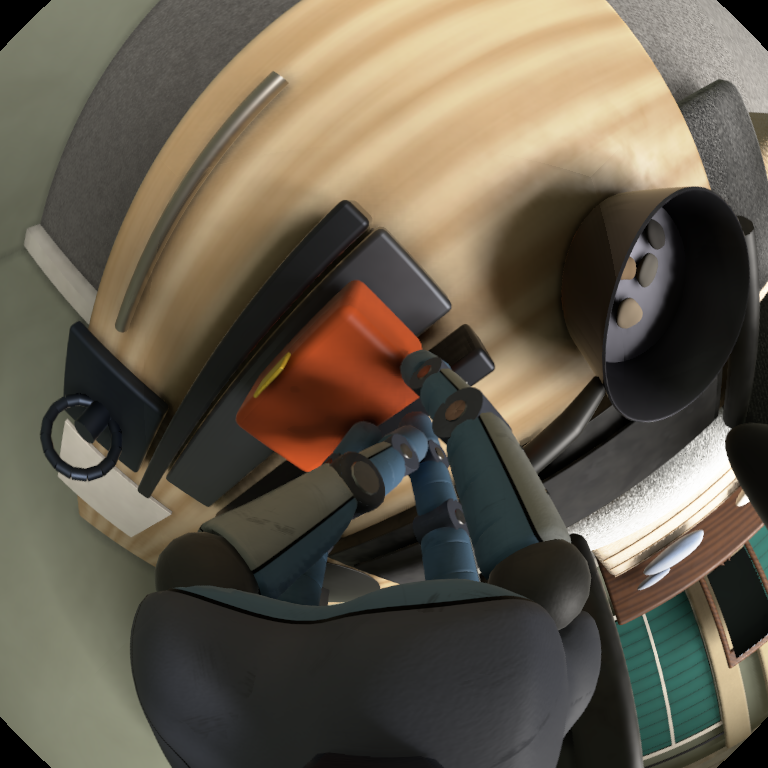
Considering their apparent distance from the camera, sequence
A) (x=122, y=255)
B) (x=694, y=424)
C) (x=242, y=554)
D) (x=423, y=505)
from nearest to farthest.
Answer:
1. (x=242, y=554)
2. (x=423, y=505)
3. (x=122, y=255)
4. (x=694, y=424)

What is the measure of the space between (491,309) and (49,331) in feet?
5.099

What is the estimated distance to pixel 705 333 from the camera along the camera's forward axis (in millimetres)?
174

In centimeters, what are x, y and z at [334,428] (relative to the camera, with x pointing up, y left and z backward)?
(-2.4, 2.6, -16.0)

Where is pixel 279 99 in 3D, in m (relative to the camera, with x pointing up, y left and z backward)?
(0.194, 0.071, -0.136)

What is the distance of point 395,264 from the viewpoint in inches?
7.25

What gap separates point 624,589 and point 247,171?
2686 millimetres

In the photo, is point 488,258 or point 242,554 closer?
point 242,554

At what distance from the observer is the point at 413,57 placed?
0.119 m

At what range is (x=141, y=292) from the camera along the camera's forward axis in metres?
0.203

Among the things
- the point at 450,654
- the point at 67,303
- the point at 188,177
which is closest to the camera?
the point at 450,654

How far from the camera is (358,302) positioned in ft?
0.448

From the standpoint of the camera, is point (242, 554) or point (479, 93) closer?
point (242, 554)

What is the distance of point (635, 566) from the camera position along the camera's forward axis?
1388 mm

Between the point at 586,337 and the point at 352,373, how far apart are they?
0.161 meters

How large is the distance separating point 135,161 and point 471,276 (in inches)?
50.01

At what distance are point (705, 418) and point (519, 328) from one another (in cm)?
33.1

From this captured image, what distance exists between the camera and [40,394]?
0.599 metres

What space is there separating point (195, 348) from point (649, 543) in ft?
6.880

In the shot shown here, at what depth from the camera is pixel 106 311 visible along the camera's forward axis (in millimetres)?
217

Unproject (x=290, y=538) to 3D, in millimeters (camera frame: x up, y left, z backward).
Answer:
(-29, 18, -51)

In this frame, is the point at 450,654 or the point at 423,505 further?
the point at 423,505

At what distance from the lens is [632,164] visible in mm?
144
